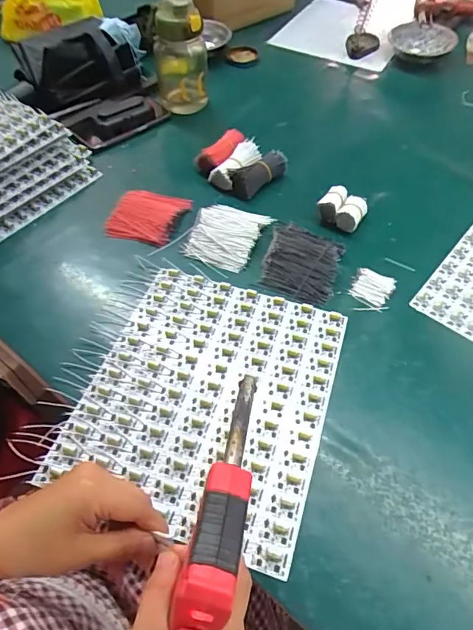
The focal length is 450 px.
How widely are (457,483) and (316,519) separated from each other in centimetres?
14.4

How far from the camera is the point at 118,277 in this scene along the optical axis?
1.890 ft

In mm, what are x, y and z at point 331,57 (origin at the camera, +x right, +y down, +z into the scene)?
(195, -527, 921)

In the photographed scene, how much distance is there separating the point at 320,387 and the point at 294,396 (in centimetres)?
3.1

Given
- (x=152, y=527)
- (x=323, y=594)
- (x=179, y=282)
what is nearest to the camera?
(x=152, y=527)

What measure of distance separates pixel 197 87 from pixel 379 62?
36.6 cm

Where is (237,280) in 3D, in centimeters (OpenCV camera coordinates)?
(0.1, -4.4, 58.1)

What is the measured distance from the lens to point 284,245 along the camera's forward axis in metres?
0.595

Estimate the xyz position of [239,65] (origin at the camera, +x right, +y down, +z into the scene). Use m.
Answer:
(0.005, -0.516, 0.928)

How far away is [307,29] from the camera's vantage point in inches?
37.95

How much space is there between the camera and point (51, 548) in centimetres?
30.2

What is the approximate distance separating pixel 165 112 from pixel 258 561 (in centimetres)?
73.5

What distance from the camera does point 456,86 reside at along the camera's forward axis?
0.829 meters

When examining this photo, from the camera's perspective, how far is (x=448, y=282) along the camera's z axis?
0.574 meters

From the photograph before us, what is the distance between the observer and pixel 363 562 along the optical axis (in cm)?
38.9

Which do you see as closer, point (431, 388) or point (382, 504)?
point (382, 504)

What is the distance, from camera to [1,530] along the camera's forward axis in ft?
1.023

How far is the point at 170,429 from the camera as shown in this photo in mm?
452

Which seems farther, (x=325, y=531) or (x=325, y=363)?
(x=325, y=363)

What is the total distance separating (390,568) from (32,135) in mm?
696

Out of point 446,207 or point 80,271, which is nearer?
point 80,271

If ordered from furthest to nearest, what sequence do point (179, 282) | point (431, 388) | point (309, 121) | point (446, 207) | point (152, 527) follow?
point (309, 121), point (446, 207), point (179, 282), point (431, 388), point (152, 527)

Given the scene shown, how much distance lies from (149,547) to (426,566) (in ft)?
0.792
